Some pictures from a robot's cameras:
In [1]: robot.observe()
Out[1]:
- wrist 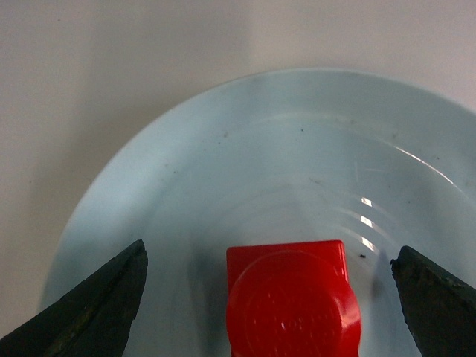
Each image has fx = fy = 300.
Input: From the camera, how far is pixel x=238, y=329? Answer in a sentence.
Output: The camera is 6.8 centimeters from pixel x=238, y=329.
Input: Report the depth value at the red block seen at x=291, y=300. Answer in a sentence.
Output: It's 6.8 centimeters away.
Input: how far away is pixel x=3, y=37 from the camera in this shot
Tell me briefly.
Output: 15.4 centimeters or so.
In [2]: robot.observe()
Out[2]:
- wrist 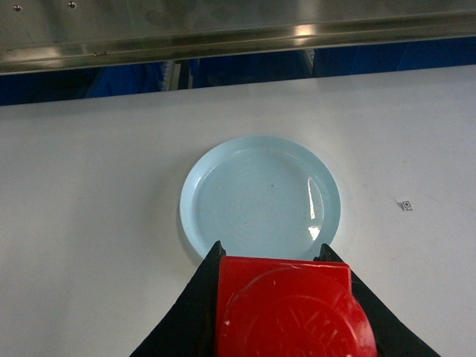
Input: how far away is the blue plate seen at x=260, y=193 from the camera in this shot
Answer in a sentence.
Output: The depth is 36.4 centimeters.
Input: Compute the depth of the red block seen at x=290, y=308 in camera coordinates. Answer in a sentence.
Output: It's roughly 6.3 centimeters from the lens.
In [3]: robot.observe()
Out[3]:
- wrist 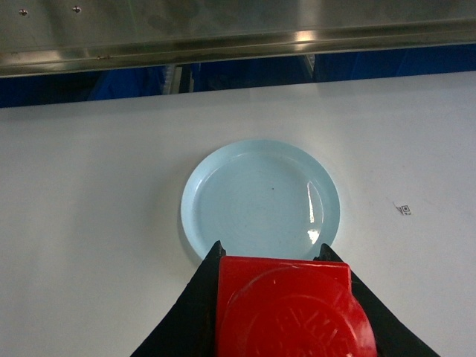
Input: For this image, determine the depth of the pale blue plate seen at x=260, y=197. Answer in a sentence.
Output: Its depth is about 36.6 centimeters.
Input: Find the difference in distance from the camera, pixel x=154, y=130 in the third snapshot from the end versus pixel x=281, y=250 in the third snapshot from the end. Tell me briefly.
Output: Looks like 4.5 centimeters.
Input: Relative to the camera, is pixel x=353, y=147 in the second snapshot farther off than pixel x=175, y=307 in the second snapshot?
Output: yes
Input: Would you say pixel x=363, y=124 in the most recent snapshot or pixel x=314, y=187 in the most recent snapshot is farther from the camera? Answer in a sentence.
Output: It would be pixel x=363, y=124 in the most recent snapshot.
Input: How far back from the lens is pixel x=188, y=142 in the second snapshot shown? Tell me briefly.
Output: Approximately 41.0 centimeters.
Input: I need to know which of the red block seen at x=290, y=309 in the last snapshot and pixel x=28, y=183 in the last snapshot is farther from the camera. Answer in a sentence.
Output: I'd go with pixel x=28, y=183 in the last snapshot.
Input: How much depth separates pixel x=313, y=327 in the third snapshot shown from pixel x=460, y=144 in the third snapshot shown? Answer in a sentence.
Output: Pixel x=460, y=144 in the third snapshot shown is farther by 35.1 centimeters.
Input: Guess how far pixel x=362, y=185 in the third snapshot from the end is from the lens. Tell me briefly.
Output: 11.7 centimeters.
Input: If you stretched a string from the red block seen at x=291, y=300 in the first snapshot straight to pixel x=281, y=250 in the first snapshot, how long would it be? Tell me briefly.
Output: Around 1.3 centimeters, point to point.
